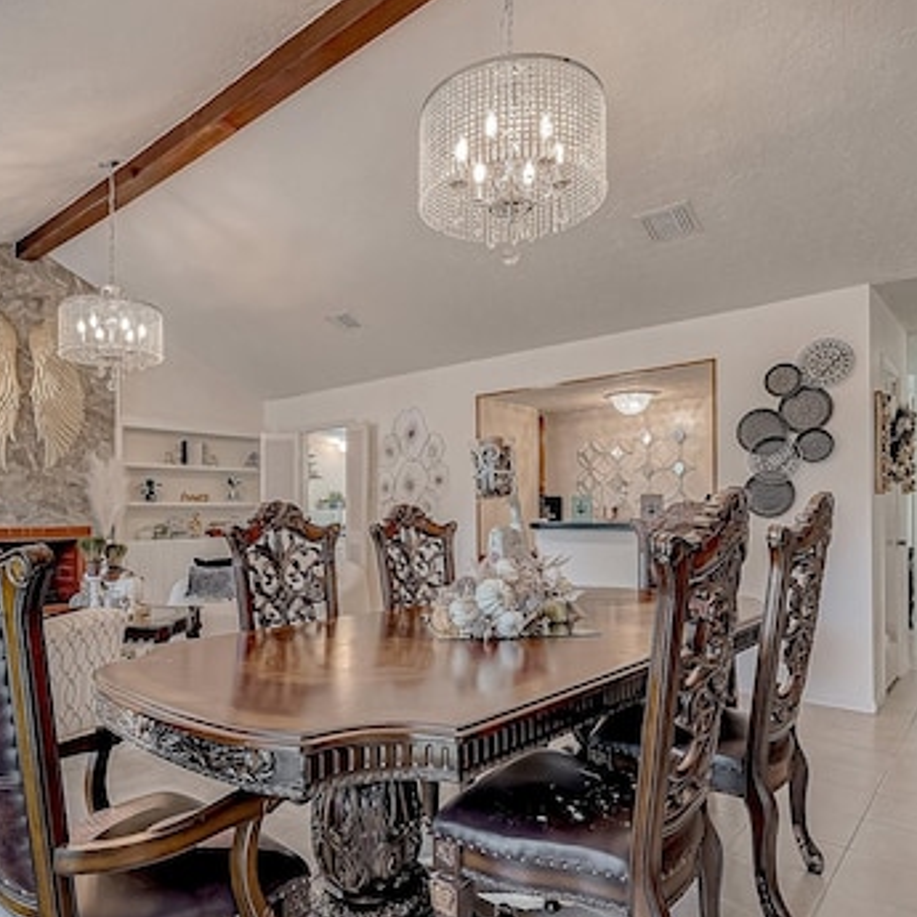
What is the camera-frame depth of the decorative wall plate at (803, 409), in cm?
427.3
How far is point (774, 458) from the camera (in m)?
4.422
